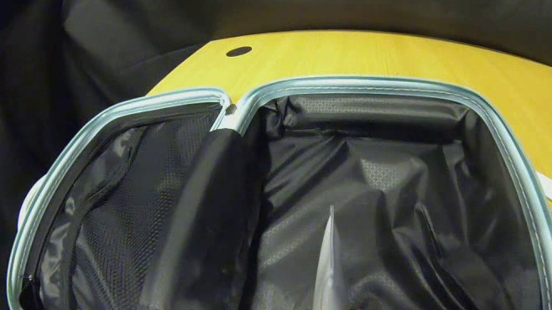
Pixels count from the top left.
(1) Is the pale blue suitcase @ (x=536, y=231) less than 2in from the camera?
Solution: no
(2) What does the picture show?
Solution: An open suitcase with a black lining and pale blue trim sits on a light wooden table against a dark background.
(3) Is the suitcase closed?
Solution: No, the suitcase is open.
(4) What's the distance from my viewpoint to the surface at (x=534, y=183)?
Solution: around 4.6in
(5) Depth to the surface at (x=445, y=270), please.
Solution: around 5.8in
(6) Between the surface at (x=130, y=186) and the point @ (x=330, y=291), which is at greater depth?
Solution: the surface at (x=130, y=186)
